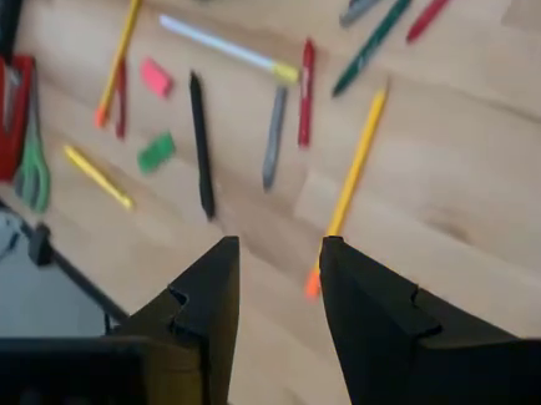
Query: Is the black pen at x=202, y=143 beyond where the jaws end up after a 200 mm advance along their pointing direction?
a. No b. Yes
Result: b
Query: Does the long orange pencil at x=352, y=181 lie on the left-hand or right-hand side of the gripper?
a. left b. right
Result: b
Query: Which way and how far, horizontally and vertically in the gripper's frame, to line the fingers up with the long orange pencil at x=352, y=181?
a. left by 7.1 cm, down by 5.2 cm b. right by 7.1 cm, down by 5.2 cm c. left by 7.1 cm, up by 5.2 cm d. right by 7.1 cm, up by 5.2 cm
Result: b
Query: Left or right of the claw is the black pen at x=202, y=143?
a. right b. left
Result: b
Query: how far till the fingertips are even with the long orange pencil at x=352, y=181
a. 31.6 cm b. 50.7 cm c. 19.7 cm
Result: c
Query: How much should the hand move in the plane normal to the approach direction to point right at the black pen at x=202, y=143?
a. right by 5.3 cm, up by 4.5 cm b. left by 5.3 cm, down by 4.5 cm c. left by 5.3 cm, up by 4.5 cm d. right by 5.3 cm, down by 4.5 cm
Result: b
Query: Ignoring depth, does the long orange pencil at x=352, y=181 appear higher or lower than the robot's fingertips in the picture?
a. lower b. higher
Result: b
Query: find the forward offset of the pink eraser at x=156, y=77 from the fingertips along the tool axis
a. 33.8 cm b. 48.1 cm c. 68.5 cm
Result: a
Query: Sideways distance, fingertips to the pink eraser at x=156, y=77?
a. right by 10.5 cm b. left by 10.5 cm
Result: b
